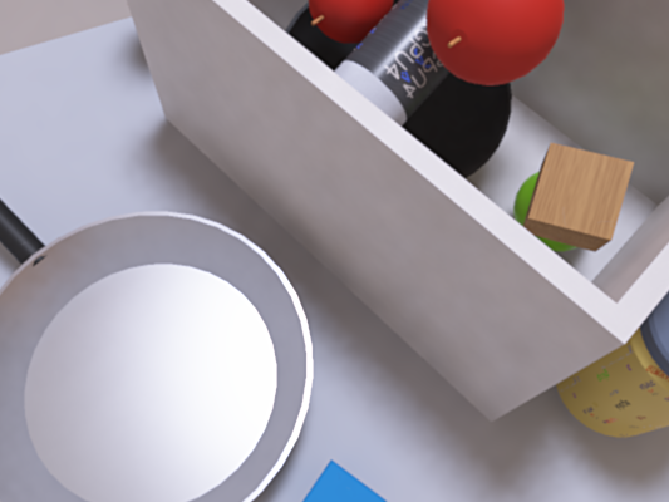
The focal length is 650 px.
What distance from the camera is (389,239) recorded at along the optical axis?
397 millimetres

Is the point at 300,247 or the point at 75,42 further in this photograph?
the point at 75,42

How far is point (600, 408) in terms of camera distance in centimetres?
44.6

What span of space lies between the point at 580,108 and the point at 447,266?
0.901ft

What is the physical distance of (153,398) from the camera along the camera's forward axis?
47.9cm

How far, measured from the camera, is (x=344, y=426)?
0.481 metres

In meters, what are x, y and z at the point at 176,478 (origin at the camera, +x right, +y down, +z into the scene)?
(-0.112, 0.161, 0.458)

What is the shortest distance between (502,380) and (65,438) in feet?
1.017

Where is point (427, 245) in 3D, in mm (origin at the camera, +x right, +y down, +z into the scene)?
(52, -3, 364)

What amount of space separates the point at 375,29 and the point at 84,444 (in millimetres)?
360

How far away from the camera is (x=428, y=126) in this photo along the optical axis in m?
0.551

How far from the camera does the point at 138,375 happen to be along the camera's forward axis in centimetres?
48.5

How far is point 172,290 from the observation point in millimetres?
513

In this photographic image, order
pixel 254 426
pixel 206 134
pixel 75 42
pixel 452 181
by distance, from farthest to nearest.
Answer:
pixel 75 42
pixel 206 134
pixel 254 426
pixel 452 181

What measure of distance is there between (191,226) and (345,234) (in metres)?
0.129

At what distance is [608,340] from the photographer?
294 millimetres
